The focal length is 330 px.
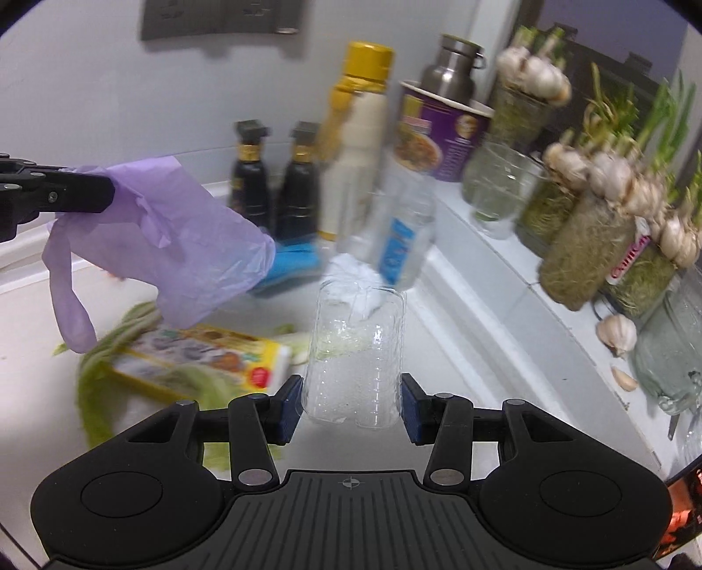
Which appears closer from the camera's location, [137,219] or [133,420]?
[137,219]

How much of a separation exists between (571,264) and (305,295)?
0.264 m

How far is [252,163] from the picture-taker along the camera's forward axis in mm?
313

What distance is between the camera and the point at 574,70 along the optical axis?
207mm

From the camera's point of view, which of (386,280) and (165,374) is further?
(386,280)

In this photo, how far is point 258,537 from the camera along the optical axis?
39 mm

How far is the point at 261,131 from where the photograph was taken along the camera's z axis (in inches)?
11.27

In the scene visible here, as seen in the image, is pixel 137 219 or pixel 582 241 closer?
pixel 137 219

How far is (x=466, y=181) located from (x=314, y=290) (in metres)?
0.217

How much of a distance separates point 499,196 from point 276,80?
27.8 cm

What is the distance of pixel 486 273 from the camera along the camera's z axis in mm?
302

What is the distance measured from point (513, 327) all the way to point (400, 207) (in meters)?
0.165

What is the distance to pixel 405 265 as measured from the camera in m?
0.348

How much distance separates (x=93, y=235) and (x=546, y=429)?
0.208m

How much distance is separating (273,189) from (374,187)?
12.1 centimetres

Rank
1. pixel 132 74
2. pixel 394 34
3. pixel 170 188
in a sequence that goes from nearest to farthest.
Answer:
pixel 170 188
pixel 132 74
pixel 394 34

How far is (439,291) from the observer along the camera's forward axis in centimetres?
34.8

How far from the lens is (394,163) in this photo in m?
0.386

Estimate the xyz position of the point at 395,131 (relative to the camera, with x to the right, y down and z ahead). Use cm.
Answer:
(5.2, -22.2, 37.9)

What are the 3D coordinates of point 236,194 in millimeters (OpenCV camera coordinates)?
(-130, -120, 330)

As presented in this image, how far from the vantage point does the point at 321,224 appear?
1.297 feet

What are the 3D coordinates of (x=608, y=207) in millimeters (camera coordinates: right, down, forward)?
(193, -73, 186)

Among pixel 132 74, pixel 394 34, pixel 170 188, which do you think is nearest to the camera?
pixel 170 188
